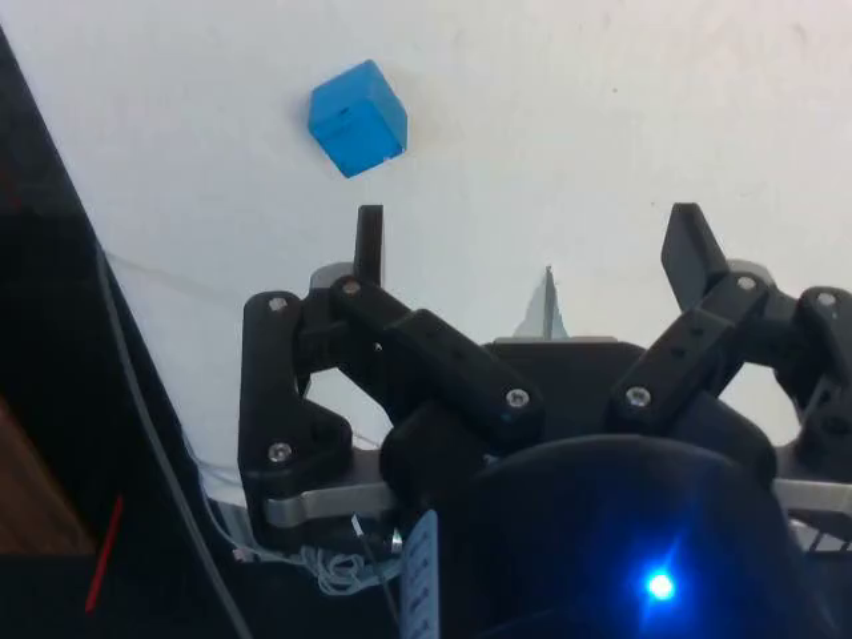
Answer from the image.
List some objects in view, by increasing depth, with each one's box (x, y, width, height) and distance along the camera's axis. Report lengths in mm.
1. blue cube: [308, 60, 99, 118], 535 mm
2. red stick: [85, 495, 39, 119], 1104 mm

